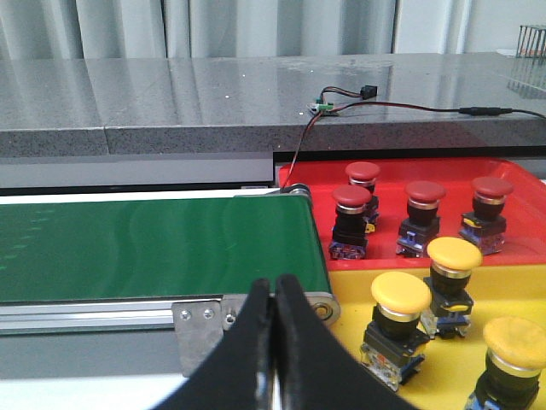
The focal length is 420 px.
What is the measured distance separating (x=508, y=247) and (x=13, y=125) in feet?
2.057

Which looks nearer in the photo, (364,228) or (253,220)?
(253,220)

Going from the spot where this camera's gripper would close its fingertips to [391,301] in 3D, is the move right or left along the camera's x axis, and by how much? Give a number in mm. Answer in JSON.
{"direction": "right", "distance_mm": 72}

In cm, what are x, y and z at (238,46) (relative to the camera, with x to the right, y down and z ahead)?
(-10.2, -40.5, 113.8)

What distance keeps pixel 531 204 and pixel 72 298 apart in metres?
0.502

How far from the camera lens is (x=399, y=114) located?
57.7cm

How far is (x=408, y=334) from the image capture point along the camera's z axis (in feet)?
0.915

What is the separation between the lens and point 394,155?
0.583 m

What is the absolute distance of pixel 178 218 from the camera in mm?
383

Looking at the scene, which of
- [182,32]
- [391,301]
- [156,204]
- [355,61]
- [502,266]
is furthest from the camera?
[182,32]

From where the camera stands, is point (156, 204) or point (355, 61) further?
point (355, 61)

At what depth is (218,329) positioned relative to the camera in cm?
28.9

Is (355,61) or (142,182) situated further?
(355,61)

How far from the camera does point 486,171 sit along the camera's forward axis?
0.586 metres

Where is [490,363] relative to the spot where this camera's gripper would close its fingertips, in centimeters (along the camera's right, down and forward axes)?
(12.4, 6.5, 12.7)

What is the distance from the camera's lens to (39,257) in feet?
1.089

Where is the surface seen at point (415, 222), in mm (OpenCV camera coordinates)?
(138, 26, 412)

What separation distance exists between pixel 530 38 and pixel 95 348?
3.753ft

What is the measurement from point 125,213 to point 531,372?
1.099 feet

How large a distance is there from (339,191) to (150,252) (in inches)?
7.24

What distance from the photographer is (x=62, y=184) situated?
607 millimetres

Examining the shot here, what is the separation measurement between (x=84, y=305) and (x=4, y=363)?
0.092 meters

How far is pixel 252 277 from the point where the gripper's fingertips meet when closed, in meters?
0.188

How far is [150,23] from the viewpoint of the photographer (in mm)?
1056

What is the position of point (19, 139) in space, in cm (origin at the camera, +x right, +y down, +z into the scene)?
(-33.9, -7.4, 55.6)

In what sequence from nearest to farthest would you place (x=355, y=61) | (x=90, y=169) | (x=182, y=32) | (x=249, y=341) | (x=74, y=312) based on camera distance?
(x=249, y=341) < (x=74, y=312) < (x=90, y=169) < (x=355, y=61) < (x=182, y=32)

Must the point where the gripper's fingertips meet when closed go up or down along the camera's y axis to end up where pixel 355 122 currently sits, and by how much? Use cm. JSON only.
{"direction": "up", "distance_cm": 12.8}
